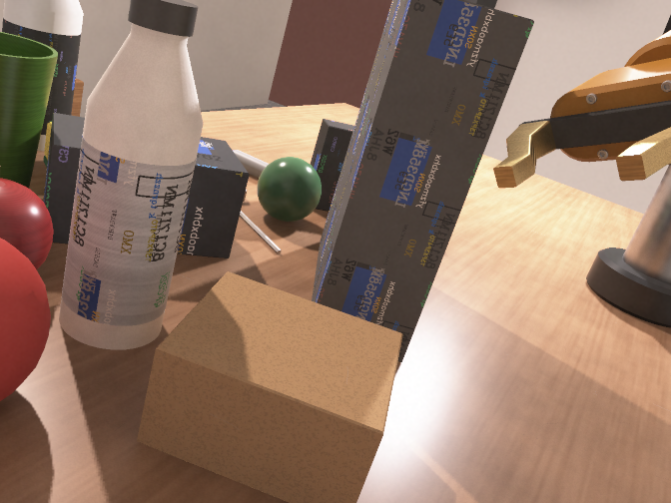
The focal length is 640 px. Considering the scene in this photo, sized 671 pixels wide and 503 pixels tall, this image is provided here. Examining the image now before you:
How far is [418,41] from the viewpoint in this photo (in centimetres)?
33.2

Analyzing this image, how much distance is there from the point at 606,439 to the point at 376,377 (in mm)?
187

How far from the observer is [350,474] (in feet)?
0.85

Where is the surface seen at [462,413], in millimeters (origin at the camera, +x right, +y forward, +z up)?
(72, 374, -93)

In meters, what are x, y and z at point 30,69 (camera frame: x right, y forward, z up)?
(-0.185, 0.380, 0.111)

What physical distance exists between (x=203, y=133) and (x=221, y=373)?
54.7 cm

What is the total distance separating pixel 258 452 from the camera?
0.27m

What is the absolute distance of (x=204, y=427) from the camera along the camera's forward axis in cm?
26.6

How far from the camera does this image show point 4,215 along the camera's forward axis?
323 mm

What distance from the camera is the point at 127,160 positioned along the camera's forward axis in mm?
290

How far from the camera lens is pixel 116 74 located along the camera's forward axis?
0.29 m

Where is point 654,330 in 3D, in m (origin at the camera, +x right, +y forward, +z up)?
(0.277, 0.582, -0.069)

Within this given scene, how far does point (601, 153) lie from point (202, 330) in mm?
210

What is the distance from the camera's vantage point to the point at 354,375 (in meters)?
0.28

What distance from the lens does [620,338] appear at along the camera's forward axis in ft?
1.78
